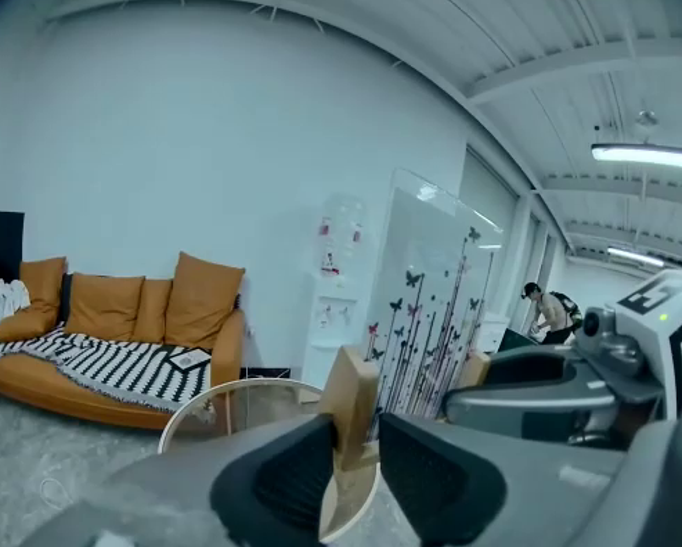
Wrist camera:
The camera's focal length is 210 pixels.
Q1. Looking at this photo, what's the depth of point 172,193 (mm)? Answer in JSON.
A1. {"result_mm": 971}

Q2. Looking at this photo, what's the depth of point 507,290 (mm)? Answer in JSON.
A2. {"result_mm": 2340}

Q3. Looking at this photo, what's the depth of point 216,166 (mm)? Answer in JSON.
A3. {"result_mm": 1048}

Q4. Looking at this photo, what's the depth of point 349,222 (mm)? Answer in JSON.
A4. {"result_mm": 1125}

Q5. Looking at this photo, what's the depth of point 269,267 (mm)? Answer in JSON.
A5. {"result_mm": 1237}

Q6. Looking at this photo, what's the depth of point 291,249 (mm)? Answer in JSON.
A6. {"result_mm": 1273}

